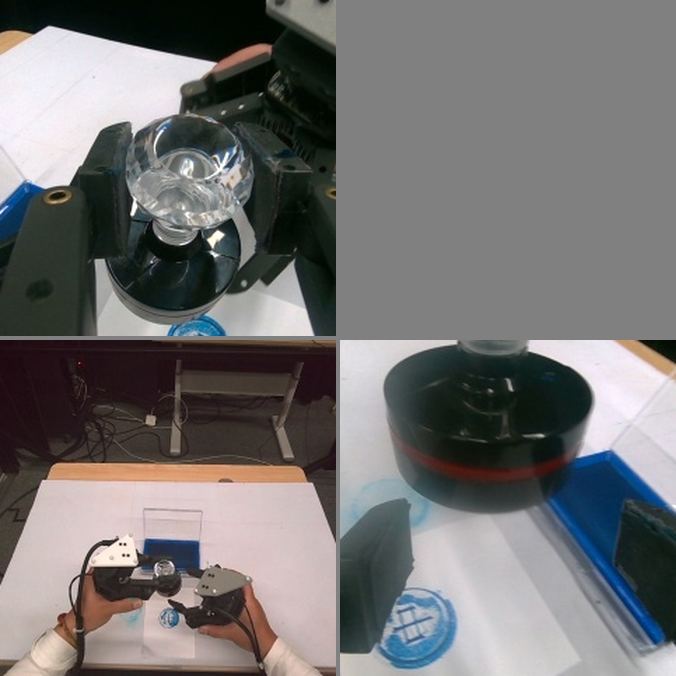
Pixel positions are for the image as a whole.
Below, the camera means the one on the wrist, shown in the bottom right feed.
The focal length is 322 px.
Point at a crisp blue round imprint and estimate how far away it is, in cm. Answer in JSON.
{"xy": [418, 626], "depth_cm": 16.4}
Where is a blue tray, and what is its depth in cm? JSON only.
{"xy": [602, 526], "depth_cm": 20.8}
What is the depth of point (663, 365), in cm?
43.8
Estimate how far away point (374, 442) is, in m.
0.25
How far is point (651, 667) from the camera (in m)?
0.17
